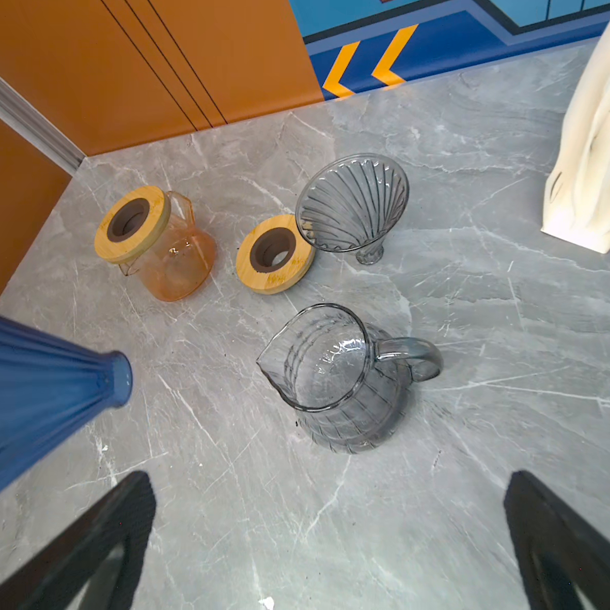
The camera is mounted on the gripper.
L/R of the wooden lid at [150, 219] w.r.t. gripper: left
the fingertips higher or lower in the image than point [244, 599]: higher
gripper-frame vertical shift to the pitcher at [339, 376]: down 5.3 in
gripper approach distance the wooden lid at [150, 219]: 12.8 in
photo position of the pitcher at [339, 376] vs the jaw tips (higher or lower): higher
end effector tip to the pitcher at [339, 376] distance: 9.7 in
